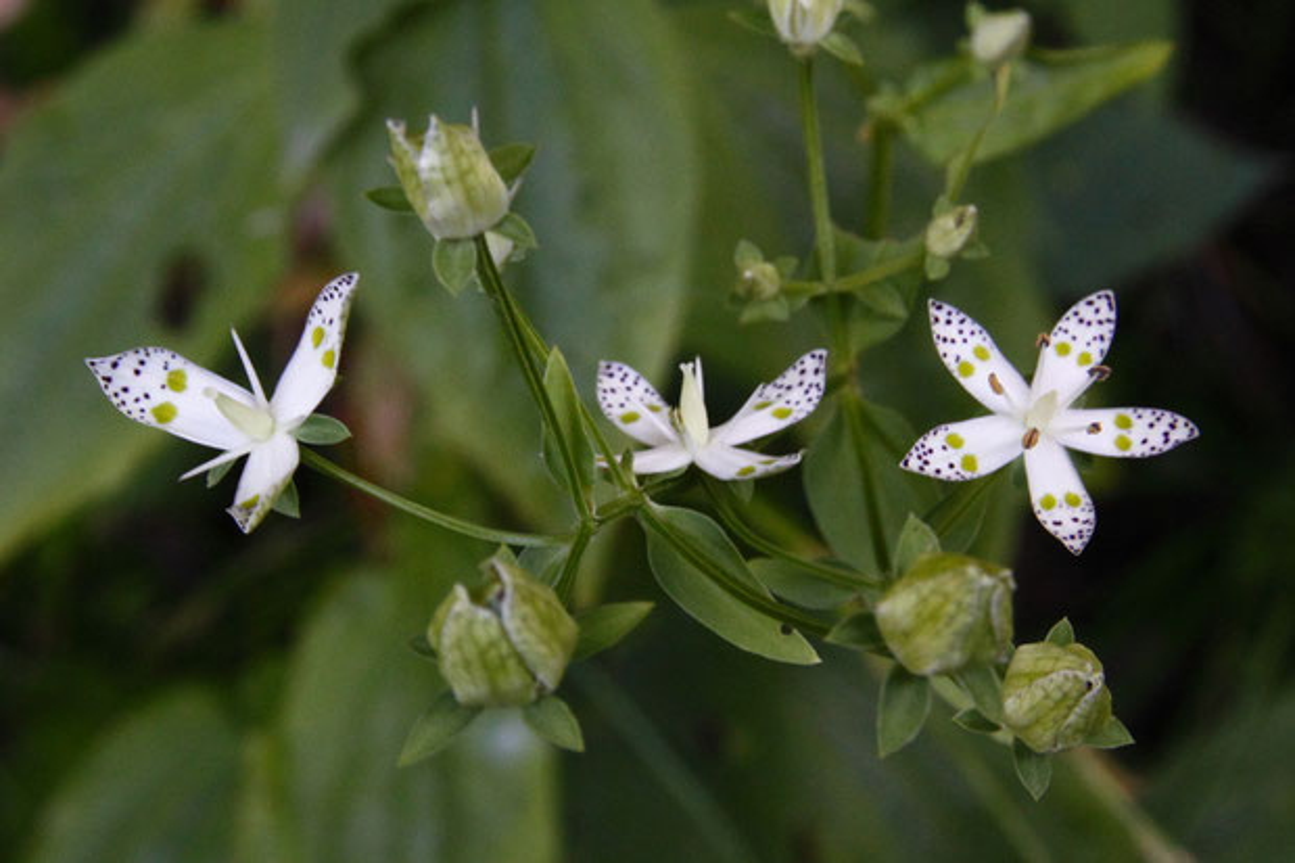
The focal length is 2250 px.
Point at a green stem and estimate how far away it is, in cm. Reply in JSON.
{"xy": [531, 372], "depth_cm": 14.2}
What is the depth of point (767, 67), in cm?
25.6
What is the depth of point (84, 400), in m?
0.230
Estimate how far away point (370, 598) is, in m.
0.246
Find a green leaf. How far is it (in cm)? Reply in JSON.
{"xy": [1030, 99], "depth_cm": 19.1}
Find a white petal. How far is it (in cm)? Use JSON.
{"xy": [172, 395], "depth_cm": 14.9}
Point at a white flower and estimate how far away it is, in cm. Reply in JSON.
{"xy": [1041, 414], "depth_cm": 14.8}
